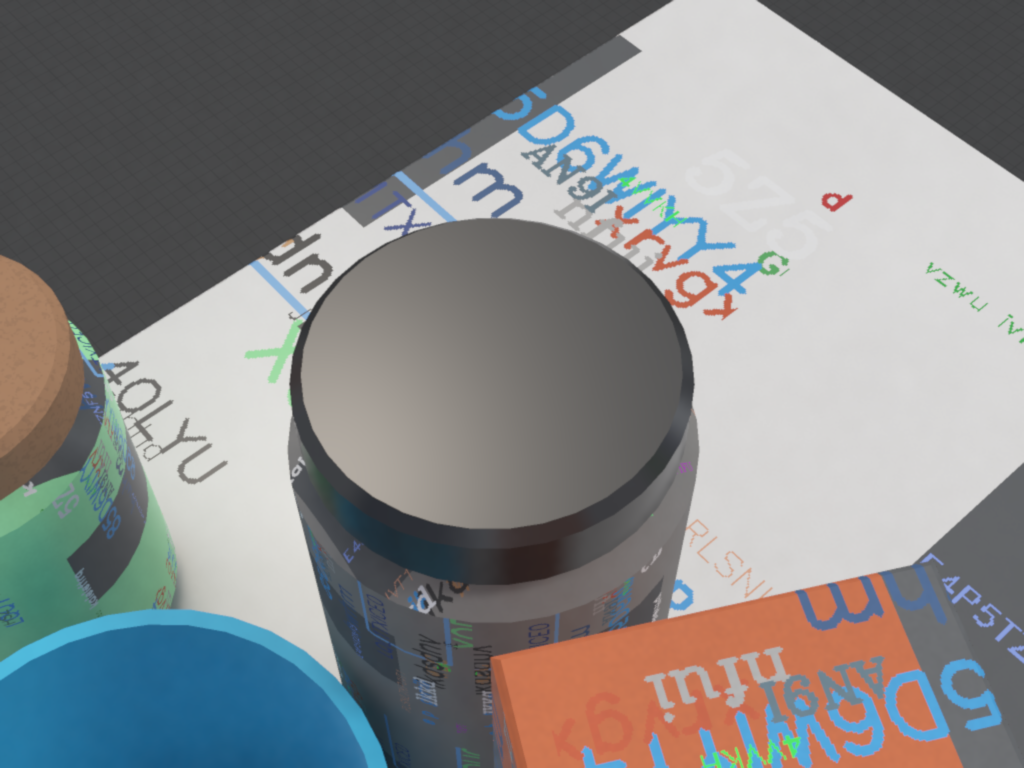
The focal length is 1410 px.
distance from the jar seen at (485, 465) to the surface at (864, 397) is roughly 21 cm
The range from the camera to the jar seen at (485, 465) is 20 cm.
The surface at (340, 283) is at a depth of 22 cm.
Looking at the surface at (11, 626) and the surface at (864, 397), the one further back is the surface at (864, 397).
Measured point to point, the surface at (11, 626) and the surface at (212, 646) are 6 cm apart.
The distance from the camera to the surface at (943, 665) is 13 cm.
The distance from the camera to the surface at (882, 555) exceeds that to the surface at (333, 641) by 10 cm.
